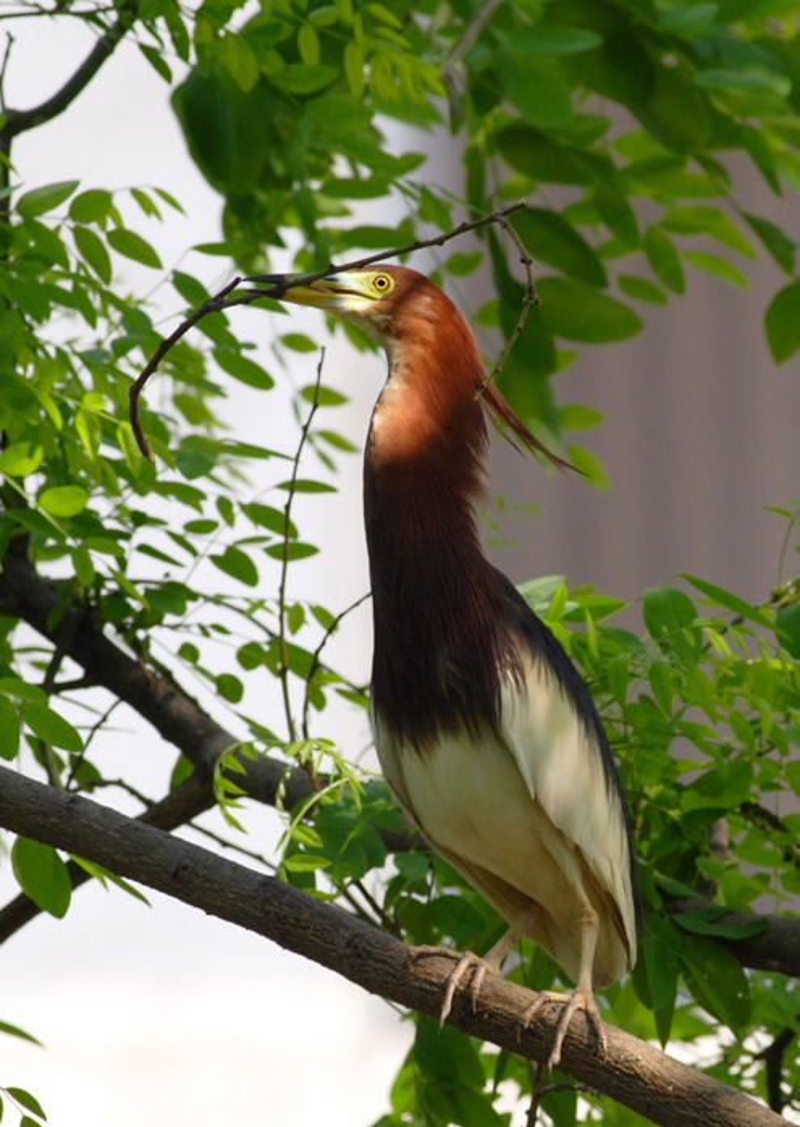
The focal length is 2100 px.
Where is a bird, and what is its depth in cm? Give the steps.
Pixel: (480, 658)
Opposite edges: (370, 270), (603, 1053)
Span in the image = sqrt((603 - 370)^2 + (1053 - 270)^2) = 817 px
Actual span ≈ 41.4 cm
Distance = focal length * actual span / span in the image = 2100 * 41.4 / 817 = 106.4 cm
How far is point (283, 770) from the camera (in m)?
1.22
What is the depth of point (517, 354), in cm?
131.5
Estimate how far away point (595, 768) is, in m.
1.07
